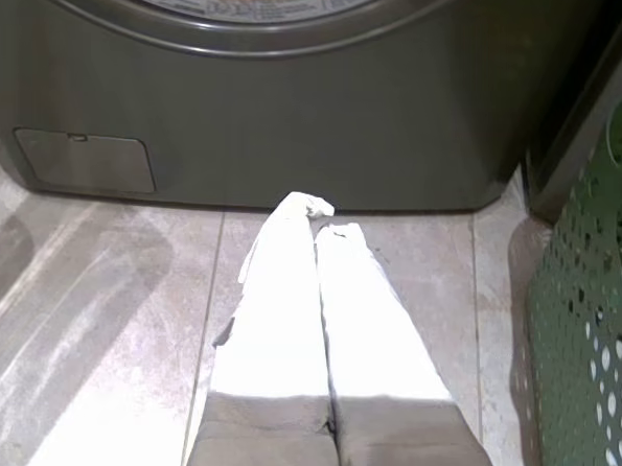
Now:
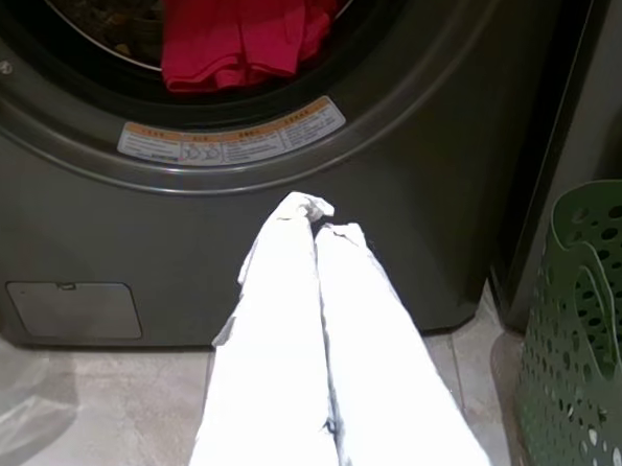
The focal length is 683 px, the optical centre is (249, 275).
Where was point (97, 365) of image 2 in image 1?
[108, 216]
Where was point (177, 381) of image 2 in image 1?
[188, 240]
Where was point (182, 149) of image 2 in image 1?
[209, 2]
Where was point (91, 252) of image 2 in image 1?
[105, 105]
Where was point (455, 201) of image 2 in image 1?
[503, 84]
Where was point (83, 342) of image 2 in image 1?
[94, 192]
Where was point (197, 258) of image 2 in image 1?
[217, 121]
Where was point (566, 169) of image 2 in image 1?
out of view
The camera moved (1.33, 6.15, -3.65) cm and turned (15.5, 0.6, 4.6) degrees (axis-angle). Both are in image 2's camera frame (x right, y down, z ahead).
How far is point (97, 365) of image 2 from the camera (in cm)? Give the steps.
Same point in image 1: (108, 216)
Lens distortion: small
With the camera's turn undone = (108, 216) rotated by (-15.5, -0.6, -4.6) degrees = (101, 414)
Disparity in y = 414 - 365 = 49 px
Pixels from centre = 414 - 275 = 139 px
Depth = (focal length * move down - pixels from centre * move ahead) / disparity = (683 * 6.15 - 139 * (-3.65)) / 49 = (4200.45 - (-507.35)) / 49 = 4707.8 / 49 = 96.1 cm
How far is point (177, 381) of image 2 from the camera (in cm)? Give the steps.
Same point in image 1: (188, 240)
Lens distortion: small
With the camera's turn undone = (188, 240) rotated by (-15.5, -0.6, -4.6) degrees = (184, 433)
Disparity in y = 433 - 381 = 52 px
Pixels from centre = 433 - 275 = 158 px
Depth = (focal length * move down - pixels from centre * move ahead) / disparity = (683 * 6.15 - 158 * (-3.65)) / 52 = (4200.45 - (-576.7)) / 52 = 4777.15 / 52 = 91.9 cm
